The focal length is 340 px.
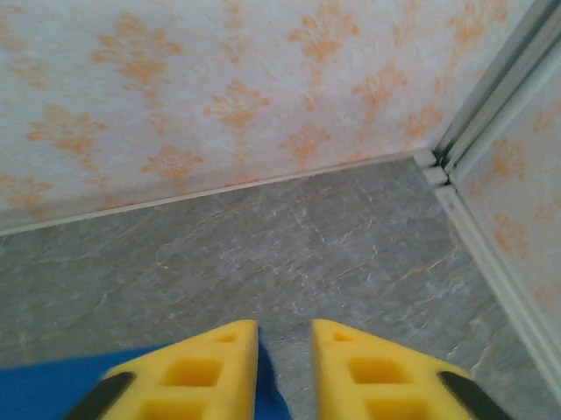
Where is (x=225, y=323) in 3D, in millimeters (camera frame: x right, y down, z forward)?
(-52, 104, 304)

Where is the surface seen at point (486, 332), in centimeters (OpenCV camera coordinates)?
(18.8, 11.8, 31.7)

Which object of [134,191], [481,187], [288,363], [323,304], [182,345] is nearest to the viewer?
[182,345]

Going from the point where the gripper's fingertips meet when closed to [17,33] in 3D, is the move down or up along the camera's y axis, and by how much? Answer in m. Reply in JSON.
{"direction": "up", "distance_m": 0.142}

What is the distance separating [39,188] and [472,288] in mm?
431

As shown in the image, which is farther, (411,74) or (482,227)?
(482,227)

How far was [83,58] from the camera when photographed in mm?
232

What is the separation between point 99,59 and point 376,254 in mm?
292

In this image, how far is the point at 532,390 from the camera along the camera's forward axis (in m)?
0.29

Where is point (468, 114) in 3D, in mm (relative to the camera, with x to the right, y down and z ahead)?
(215, -109, 396)

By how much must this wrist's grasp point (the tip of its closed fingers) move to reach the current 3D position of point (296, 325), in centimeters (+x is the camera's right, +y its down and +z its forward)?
(1.1, 7.2, 21.4)

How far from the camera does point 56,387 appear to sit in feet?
0.88

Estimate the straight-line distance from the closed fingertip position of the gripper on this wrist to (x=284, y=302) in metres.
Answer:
0.23

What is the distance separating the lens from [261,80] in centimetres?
29.1

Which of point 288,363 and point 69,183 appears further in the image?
point 69,183

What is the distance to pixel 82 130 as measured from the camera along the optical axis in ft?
0.92

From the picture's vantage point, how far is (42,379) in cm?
26.9

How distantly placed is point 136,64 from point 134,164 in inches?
4.34

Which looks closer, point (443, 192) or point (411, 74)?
point (411, 74)

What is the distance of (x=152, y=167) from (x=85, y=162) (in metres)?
0.06

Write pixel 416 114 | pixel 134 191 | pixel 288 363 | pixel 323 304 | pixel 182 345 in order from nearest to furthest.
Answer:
pixel 182 345 < pixel 288 363 < pixel 323 304 < pixel 134 191 < pixel 416 114

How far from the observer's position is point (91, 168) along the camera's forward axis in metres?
0.32

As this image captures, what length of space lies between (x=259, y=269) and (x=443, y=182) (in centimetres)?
25.7

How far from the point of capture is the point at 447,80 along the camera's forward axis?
355 millimetres

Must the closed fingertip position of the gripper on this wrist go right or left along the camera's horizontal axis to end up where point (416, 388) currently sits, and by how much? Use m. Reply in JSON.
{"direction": "right", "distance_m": 0.022}

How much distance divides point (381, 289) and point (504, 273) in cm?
14.6

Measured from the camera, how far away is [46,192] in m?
0.33
